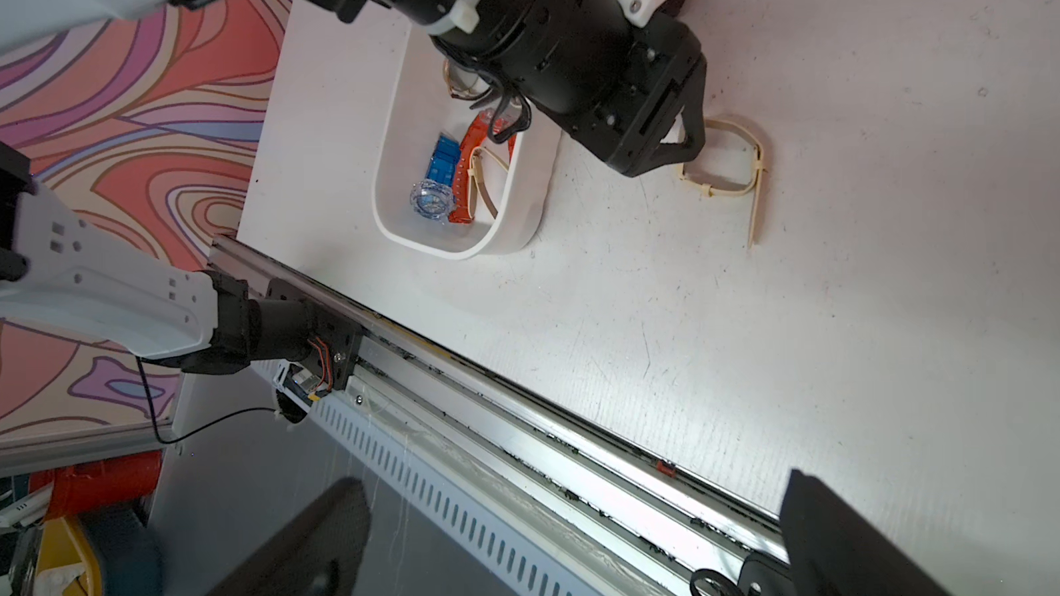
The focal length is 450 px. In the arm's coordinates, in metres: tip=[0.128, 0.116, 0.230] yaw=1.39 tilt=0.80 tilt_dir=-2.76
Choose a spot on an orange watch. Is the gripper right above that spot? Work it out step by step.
Orange watch: at (473, 146)
Where the gripper would land: (754, 392)
Error right in the image: about -0.234 m
Error up in the image: about 0.194 m
Image right, in the arm's axes = (cos(yaw), sin(yaw)) = (cos(1.39), sin(1.39)) = (0.180, 0.984)
Image up, in the arm's axes = (-sin(yaw), cos(yaw)) = (-0.984, 0.180)
Move = error right * image right + error up * image up = -0.234 * (0.180, 0.984) + 0.194 * (-0.984, 0.180) = (-0.233, -0.195) m
Target = tip + move = (0.128, 0.116) + (-0.233, -0.195) = (-0.105, -0.079) m
Length of the move = sqrt((-0.233)^2 + (-0.195)^2) = 0.304 m
Lined up (within 0.02 m)? 0.304 >= 0.02, so no
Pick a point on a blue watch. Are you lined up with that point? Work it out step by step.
Blue watch: at (434, 185)
Where the gripper would land: (754, 392)
Error right in the image: about -0.253 m
Error up in the image: about 0.154 m
Image right, in the arm's axes = (cos(yaw), sin(yaw)) = (cos(1.39), sin(1.39)) = (0.180, 0.984)
Image up, in the arm's axes = (-sin(yaw), cos(yaw)) = (-0.984, 0.180)
Move = error right * image right + error up * image up = -0.253 * (0.180, 0.984) + 0.154 * (-0.984, 0.180) = (-0.197, -0.221) m
Target = tip + move = (0.128, 0.116) + (-0.197, -0.221) = (-0.069, -0.105) m
Length of the move = sqrt((-0.197)^2 + (-0.221)^2) = 0.296 m
Lined up (within 0.02 m)? 0.296 >= 0.02, so no
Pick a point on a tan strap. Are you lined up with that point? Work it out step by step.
Tan strap: at (480, 189)
Where the gripper would land: (754, 392)
Error right in the image: about -0.225 m
Error up in the image: about 0.155 m
Image right, in the arm's axes = (cos(yaw), sin(yaw)) = (cos(1.39), sin(1.39)) = (0.180, 0.984)
Image up, in the arm's axes = (-sin(yaw), cos(yaw)) = (-0.984, 0.180)
Move = error right * image right + error up * image up = -0.225 * (0.180, 0.984) + 0.155 * (-0.984, 0.180) = (-0.193, -0.194) m
Target = tip + move = (0.128, 0.116) + (-0.193, -0.194) = (-0.065, -0.078) m
Length of the move = sqrt((-0.193)^2 + (-0.194)^2) = 0.274 m
Lined up (within 0.02 m)? 0.274 >= 0.02, so no
